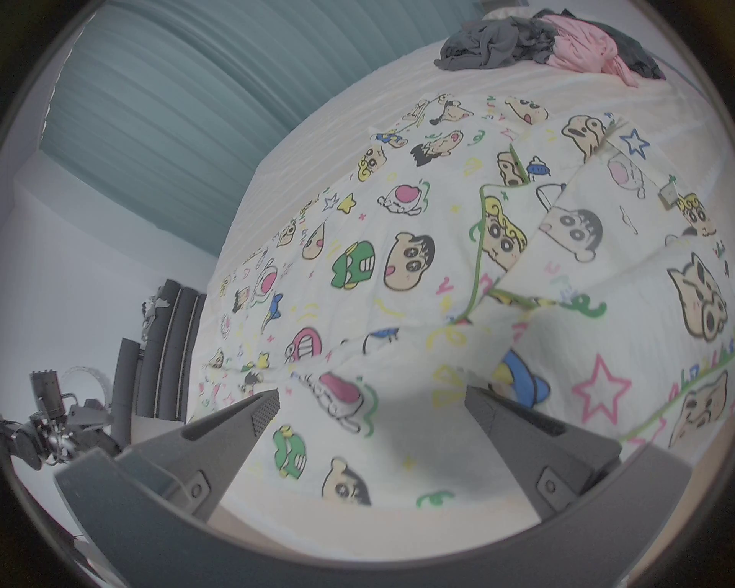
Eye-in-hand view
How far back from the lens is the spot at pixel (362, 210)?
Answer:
Approx. 199 millimetres.
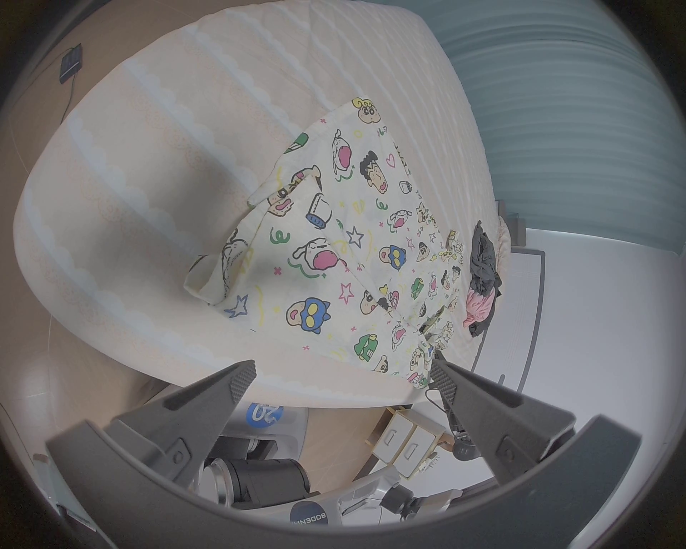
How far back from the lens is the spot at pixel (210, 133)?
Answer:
Approx. 117 millimetres.
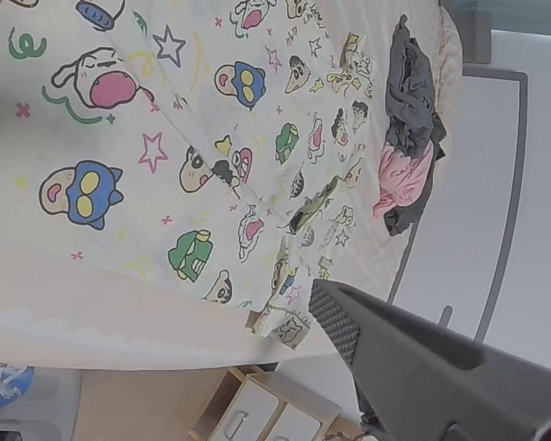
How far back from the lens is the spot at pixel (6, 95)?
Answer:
Approx. 111 millimetres.
